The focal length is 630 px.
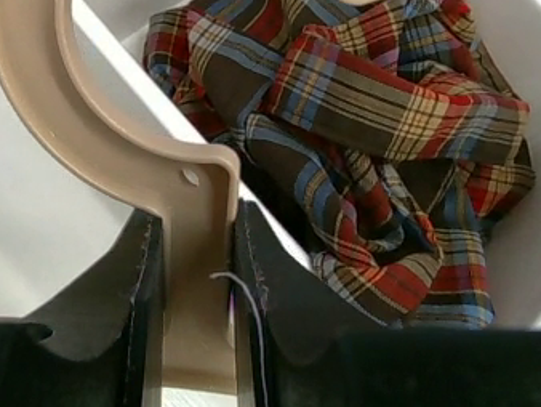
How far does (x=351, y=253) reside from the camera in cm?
31.0

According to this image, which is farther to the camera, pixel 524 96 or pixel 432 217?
pixel 524 96

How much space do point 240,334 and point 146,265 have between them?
38 mm

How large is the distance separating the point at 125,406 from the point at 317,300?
32 mm

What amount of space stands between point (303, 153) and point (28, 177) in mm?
225

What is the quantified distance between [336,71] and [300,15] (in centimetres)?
7.5

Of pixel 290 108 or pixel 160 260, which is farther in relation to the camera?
pixel 290 108

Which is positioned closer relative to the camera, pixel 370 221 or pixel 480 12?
pixel 370 221

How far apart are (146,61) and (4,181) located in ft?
0.451

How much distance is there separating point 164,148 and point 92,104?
0.63 inches

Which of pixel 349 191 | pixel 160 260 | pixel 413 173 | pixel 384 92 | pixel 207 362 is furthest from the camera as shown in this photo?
pixel 413 173

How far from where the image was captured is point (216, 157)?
120 millimetres

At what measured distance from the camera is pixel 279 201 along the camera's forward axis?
0.349 m

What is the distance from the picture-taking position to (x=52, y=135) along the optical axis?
4.66 inches

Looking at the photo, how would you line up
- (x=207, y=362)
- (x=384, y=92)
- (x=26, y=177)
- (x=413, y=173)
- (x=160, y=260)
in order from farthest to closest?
(x=26, y=177) > (x=413, y=173) > (x=384, y=92) > (x=207, y=362) > (x=160, y=260)

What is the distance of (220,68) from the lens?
383 millimetres

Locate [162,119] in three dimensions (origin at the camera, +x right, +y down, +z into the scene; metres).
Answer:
(-0.056, -0.044, 0.320)

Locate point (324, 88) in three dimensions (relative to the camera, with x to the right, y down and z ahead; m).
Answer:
(0.028, -0.061, 0.332)

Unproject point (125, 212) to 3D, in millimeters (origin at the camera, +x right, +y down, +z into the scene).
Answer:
(-110, 6, 469)

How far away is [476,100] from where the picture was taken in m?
0.354

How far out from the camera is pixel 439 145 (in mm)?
357

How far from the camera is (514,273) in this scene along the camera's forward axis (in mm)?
424

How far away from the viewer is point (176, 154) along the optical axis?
4.67 inches
